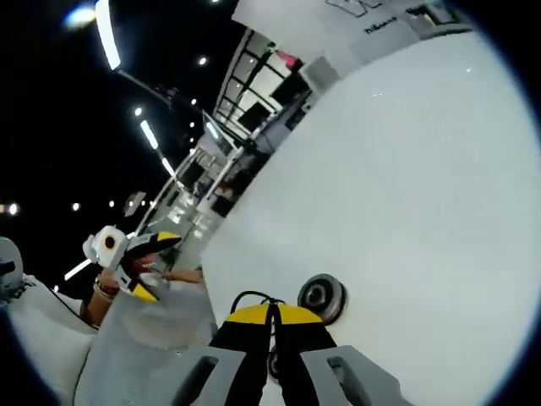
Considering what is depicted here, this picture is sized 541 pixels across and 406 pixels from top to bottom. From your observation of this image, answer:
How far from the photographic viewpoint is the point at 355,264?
144mm

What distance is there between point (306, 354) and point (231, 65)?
13.441ft

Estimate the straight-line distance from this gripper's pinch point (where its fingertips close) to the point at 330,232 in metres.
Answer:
0.101

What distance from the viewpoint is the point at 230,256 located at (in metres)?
0.373

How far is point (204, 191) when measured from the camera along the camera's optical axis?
3.862 meters

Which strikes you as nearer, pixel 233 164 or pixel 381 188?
pixel 381 188

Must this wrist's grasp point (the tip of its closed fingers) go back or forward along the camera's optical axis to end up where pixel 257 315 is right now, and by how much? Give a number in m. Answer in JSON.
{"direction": "back", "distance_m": 0.041}

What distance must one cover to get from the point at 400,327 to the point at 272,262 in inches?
7.32

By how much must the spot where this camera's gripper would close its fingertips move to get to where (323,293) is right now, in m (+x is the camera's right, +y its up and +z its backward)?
(0.035, 0.000, -0.001)

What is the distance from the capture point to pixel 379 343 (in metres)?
0.082

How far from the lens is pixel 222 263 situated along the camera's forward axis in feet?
1.251

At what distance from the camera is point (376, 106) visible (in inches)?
11.15

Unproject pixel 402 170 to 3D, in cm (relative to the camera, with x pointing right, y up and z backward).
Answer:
(14.4, 4.9, -15.5)

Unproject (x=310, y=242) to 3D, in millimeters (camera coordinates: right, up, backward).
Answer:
(45, -33, -211)

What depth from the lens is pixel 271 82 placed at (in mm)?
2811

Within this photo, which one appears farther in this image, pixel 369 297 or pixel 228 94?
pixel 228 94

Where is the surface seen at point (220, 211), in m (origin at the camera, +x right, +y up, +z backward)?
(-1.214, 0.082, -3.991)

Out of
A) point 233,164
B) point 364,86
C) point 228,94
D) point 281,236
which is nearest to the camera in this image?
point 281,236

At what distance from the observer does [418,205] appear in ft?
0.396

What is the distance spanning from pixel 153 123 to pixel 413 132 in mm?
3842

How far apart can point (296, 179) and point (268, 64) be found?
3370 millimetres

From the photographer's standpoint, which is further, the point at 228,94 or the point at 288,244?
the point at 228,94

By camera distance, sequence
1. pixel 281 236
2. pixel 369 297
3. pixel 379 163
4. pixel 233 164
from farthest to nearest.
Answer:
pixel 233 164 → pixel 281 236 → pixel 379 163 → pixel 369 297

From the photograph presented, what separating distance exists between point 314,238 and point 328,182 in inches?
3.95

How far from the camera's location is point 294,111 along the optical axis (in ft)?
6.293

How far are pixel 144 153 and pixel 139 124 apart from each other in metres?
0.917

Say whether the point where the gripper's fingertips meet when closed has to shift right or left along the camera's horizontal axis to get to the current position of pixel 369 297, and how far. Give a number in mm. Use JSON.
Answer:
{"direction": "right", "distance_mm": 71}
